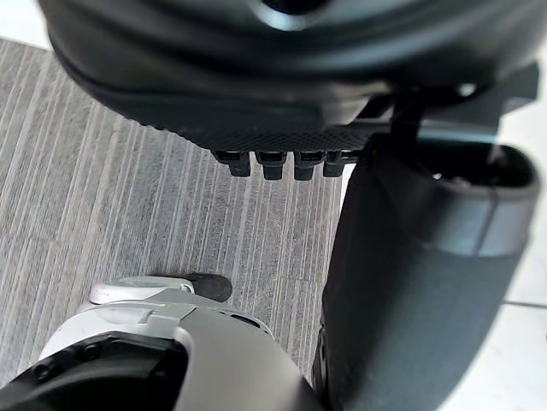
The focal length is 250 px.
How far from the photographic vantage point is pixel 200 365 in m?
0.076

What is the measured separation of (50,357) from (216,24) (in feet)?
0.361

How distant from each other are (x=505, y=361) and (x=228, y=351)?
387mm

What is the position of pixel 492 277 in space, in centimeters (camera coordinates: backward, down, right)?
(-4.0, 1.0, 3.3)

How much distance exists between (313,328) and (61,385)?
0.672 m

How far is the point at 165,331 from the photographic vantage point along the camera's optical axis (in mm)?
98

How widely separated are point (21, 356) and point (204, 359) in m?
0.666

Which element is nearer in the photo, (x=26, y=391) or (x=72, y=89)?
(x=26, y=391)

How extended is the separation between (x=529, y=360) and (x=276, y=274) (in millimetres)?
488

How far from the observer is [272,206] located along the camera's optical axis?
0.686 meters

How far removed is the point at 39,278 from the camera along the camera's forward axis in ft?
1.665

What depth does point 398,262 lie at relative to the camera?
4.2 cm

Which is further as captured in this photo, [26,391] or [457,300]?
[26,391]

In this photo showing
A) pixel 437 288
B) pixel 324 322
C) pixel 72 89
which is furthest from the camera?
pixel 72 89

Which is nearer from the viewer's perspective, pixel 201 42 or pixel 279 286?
pixel 201 42

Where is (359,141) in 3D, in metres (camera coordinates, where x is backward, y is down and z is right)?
(-0.065, -0.019, 0.019)

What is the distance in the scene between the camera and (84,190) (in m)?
0.553

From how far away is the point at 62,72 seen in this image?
0.568 metres

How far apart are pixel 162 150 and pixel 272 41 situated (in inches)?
25.85

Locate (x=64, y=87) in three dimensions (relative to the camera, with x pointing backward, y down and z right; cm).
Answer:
(-56.5, -29.0, -49.3)

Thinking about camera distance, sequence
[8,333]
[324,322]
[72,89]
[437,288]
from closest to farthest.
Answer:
[437,288]
[324,322]
[8,333]
[72,89]

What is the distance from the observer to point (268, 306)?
648 mm

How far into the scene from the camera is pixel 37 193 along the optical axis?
1.719ft
